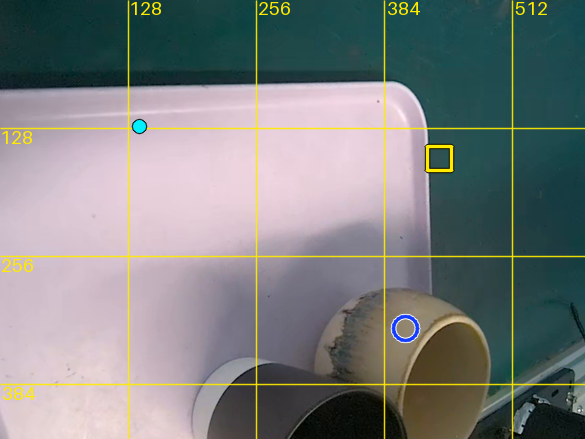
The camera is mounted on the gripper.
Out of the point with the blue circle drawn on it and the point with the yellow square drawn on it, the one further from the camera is the point with the yellow square drawn on it.
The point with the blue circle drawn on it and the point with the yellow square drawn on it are 16.7 centimetres apart.
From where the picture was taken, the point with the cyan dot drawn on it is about 23.6 centimetres away.
